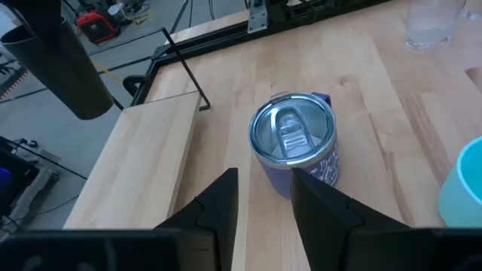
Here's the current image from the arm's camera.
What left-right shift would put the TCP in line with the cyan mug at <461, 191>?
About 17.2 cm right.

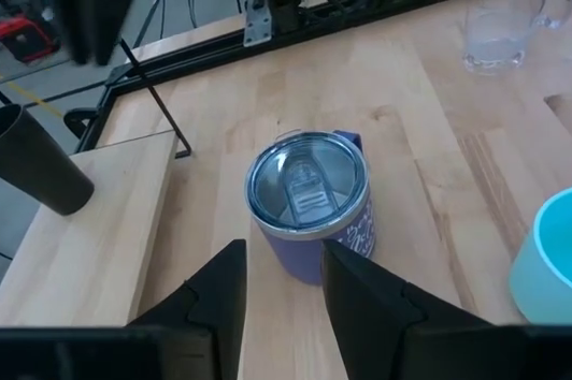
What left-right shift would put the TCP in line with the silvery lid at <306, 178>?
About 3.2 cm right.

